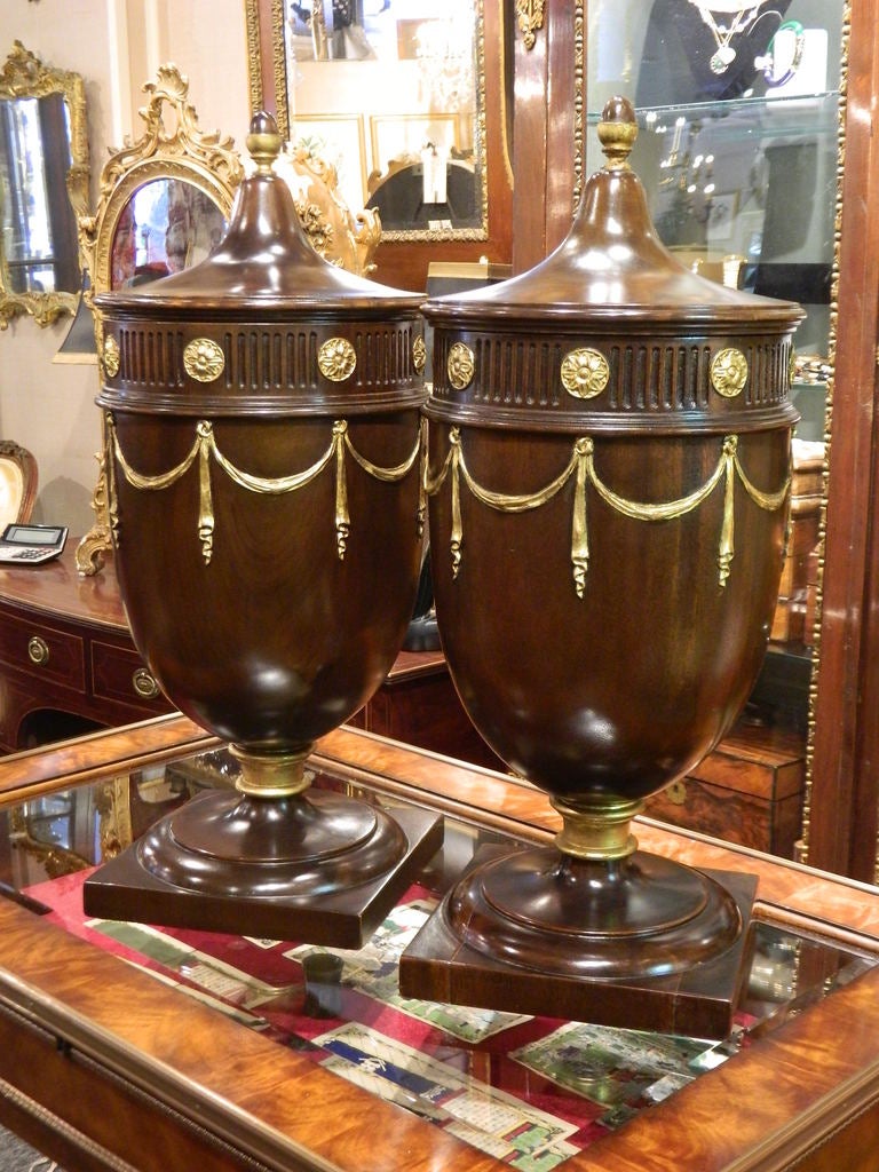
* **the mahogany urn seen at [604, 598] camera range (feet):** 5
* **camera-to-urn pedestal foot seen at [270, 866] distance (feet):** 6
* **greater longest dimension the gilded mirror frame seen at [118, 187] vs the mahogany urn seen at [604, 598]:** gilded mirror frame
